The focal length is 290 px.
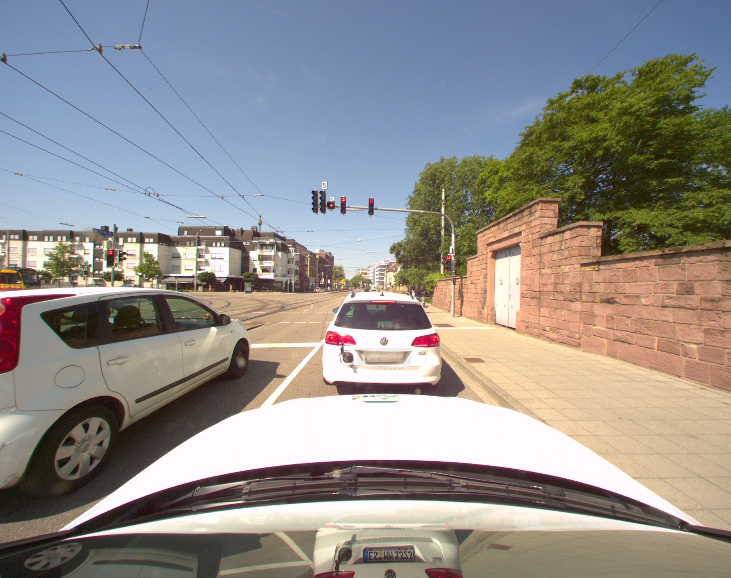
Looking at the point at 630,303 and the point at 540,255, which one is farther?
the point at 540,255

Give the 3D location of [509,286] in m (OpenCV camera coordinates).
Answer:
(5.17, -0.10, 10.16)

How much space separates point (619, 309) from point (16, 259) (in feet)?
324

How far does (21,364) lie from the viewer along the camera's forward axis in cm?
201

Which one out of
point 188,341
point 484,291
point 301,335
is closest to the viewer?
point 188,341

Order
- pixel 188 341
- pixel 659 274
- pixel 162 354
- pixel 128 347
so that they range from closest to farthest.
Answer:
pixel 128 347 → pixel 162 354 → pixel 188 341 → pixel 659 274

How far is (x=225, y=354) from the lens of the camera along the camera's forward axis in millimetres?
4377

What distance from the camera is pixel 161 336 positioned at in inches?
124

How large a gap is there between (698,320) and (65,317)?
7.33 m

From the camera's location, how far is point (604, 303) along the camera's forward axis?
5.67m

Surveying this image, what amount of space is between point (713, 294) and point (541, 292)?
3.93 m

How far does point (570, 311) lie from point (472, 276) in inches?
272

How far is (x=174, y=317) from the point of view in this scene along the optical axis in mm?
3508

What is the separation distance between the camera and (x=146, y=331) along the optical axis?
3.27 meters

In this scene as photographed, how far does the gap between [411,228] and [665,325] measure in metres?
21.1

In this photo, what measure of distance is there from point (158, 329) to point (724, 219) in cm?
1530

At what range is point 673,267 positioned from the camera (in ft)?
14.2

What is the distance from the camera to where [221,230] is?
68.8m

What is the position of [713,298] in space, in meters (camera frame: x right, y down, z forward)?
(4.75, 0.13, 3.80)

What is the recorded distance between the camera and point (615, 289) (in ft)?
17.7

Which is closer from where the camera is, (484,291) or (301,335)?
(301,335)

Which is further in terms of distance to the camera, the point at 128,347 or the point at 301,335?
the point at 301,335

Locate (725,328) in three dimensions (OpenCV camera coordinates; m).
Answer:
(4.76, 0.51, 3.68)
